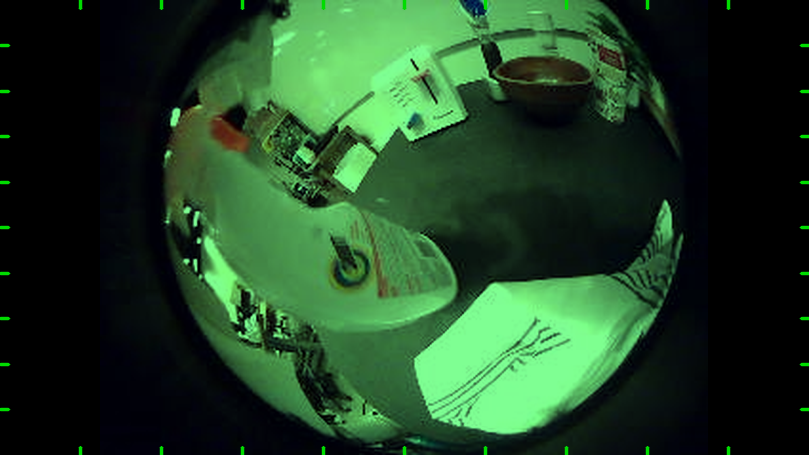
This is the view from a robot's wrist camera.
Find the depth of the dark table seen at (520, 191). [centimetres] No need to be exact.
14
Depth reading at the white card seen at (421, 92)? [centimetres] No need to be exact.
20
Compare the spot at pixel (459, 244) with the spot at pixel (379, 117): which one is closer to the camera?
spot at pixel (459, 244)
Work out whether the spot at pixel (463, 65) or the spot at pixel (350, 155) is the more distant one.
spot at pixel (350, 155)
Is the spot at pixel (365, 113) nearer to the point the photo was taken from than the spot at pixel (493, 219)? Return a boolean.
false
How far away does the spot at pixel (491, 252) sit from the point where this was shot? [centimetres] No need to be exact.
15
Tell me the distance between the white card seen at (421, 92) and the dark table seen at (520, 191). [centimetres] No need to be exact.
26
